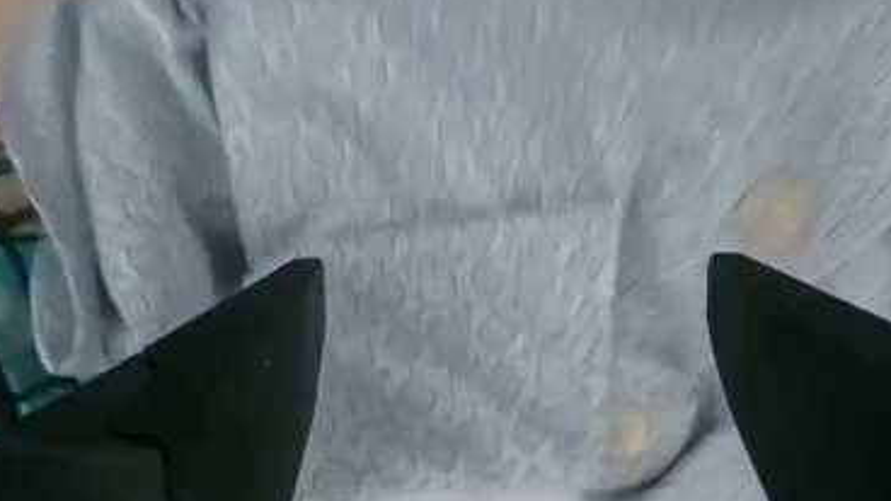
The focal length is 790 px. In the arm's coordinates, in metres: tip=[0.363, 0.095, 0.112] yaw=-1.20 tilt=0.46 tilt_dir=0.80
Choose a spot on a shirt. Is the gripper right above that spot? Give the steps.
Shirt: at (497, 175)
Spot straight below the gripper: (554, 268)
Error right in the picture: about -0.010 m
Error up in the picture: about 0.019 m
Picture right, in the arm's axes = (cos(yaw), sin(yaw)) = (cos(-1.20), sin(-1.20)) = (0.362, -0.932)
Picture up, in the arm's axes = (-sin(yaw), cos(yaw)) = (0.932, 0.362)
Move = error right * picture right + error up * picture up = -0.010 * (0.362, -0.932) + 0.019 * (0.932, 0.362) = (0.014, 0.016) m
Target = tip + move = (0.363, 0.095) + (0.014, 0.016) = (0.377, 0.111) m
Length of the move = sqrt(0.014^2 + 0.016^2) = 0.021 m
Lined up (within 0.02 m)? 0.021 >= 0.02, so no
